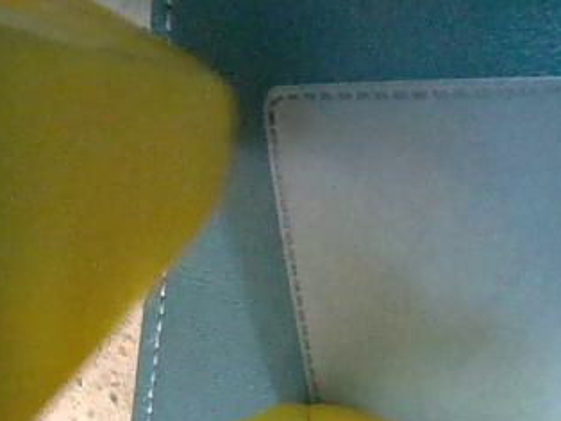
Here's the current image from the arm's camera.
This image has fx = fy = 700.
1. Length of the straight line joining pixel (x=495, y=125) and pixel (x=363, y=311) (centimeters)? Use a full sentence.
The straight-line distance between pixel (x=495, y=125) and pixel (x=363, y=311) is 3.1cm.
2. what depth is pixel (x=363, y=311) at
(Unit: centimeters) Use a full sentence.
Measured from the camera, pixel (x=363, y=311) is 9.4cm away.
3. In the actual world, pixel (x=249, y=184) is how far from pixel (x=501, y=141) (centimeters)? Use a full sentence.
A straight line from pixel (x=249, y=184) to pixel (x=501, y=141) would be 3.3cm long.
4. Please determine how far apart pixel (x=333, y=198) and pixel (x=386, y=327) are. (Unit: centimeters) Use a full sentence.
distance from pixel (x=333, y=198) to pixel (x=386, y=327) is roughly 1.9cm
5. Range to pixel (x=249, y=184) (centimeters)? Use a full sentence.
From the look of it, pixel (x=249, y=184) is 9.3cm from the camera.
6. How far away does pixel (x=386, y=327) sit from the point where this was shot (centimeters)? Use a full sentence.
Pixel (x=386, y=327) is at a depth of 9.3cm.
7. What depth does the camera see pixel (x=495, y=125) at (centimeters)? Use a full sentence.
Seen from the camera, pixel (x=495, y=125) lies at a depth of 7.8cm.
